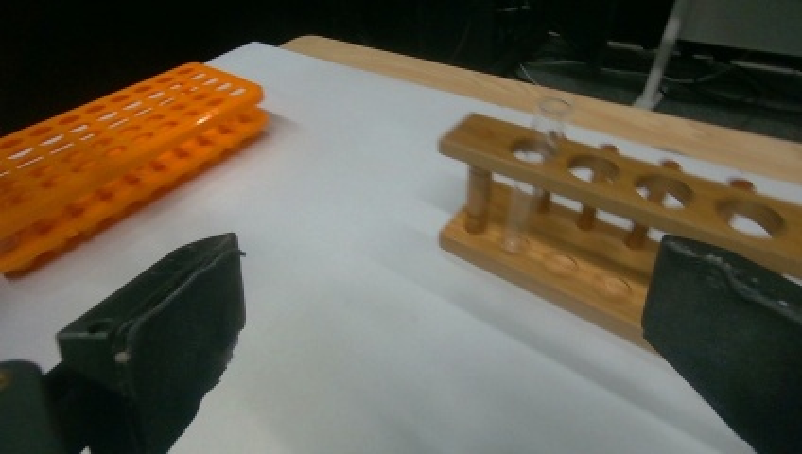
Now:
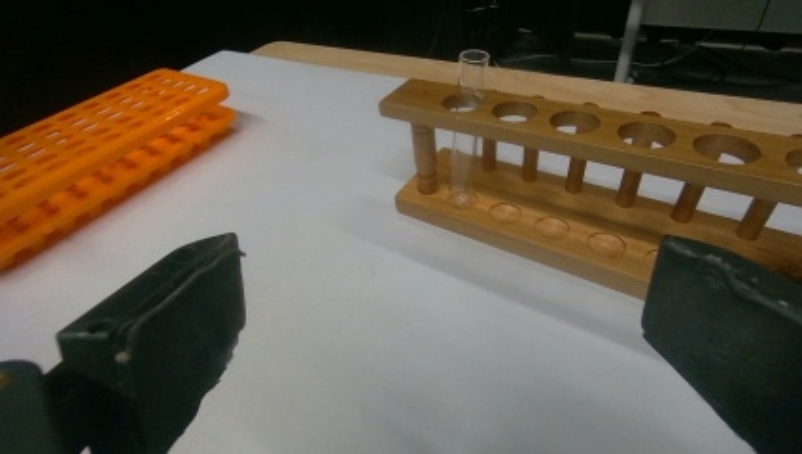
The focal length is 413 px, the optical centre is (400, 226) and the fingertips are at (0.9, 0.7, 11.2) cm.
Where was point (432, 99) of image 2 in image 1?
[498, 142]
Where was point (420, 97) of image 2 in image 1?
[485, 138]
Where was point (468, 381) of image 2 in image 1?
out of view
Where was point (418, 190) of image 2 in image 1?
[466, 228]
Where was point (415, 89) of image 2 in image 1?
[478, 128]
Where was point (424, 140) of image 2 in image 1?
[481, 182]
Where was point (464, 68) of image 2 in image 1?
[540, 115]
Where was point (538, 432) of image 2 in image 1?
out of view
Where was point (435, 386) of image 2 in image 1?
out of view
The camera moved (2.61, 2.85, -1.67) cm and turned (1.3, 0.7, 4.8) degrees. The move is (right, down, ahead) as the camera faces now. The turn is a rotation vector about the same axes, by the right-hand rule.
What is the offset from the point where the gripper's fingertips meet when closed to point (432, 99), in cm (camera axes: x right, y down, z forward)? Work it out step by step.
In image 1: (498, 142)
Lens distortion: small
Without the rotation = (498, 142) rotated by (-1.3, -0.7, -4.8) degrees = (485, 144)
Disparity in x = 485 − 432 = 53 px
Pixels from centre = 485 − 400 = 85 px
Depth = (focal length × move right − pixels from centre × move ahead) / disparity = (413 × 2.61 − 85 × (-1.67)) / 53 = (1077.93 − (-141.95)) / 53 = 1219.88 / 53 = 23.0 cm
Right of the camera = (x − centre x) × depth / focal length = (432 − 400) × 23.0 / 413 = 1.8 cm
Down from the camera = (y − centre y) × depth / focal length = (99 − 226) × 23.0 / 413 = -7.1 cm
Offset = (right, down, depth) − fingertips = (1.8, -7.1, 23.0) − (0.9, 0.7, 11.2) = (0.9, -7.8, 11.8) cm
Is that point where the fingertips would close? no
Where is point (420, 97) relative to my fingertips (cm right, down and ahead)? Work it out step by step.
In image 1: (485, 138)
Lens distortion: small
Without the rotation = (485, 138) rotated by (-1.3, -0.7, -4.8) degrees = (472, 141)
Disparity in x = 472 − 420 = 52 px
Pixels from centre = 472 − 400 = 72 px
Depth = (focal length × move right − pixels from centre × move ahead) / disparity = (413 × 2.61 − 72 × (-1.67)) / 52 = (1077.93 − (-120.24)) / 52 = 1198.17 / 52 = 23.0 cm
Right of the camera = (x − centre x) × depth / focal length = (420 − 400) × 23.0 / 413 = 1.1 cm
Down from the camera = (y − centre y) × depth / focal length = (97 − 226) × 23.0 / 413 = -7.2 cm
Offset = (right, down, depth) − fingertips = (1.1, -7.2, 23.0) − (0.9, 0.7, 11.2) = (0.2, -7.9, 11.8) cm
Is that point where the fingertips would close? no
